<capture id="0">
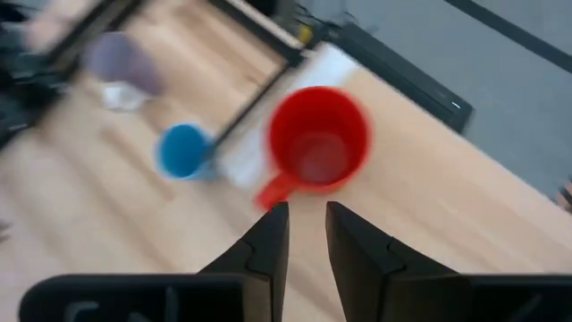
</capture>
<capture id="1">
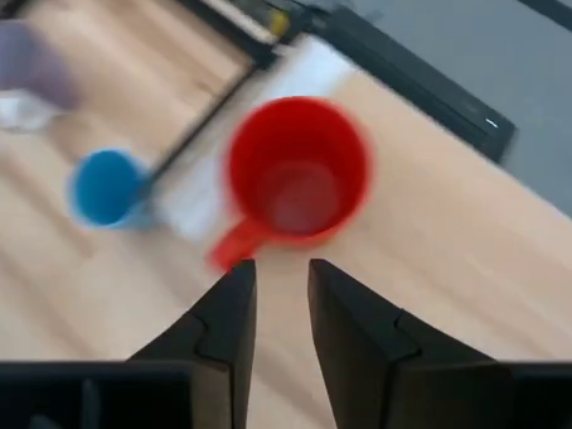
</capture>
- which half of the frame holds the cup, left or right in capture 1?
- left
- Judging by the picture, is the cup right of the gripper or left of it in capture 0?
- left
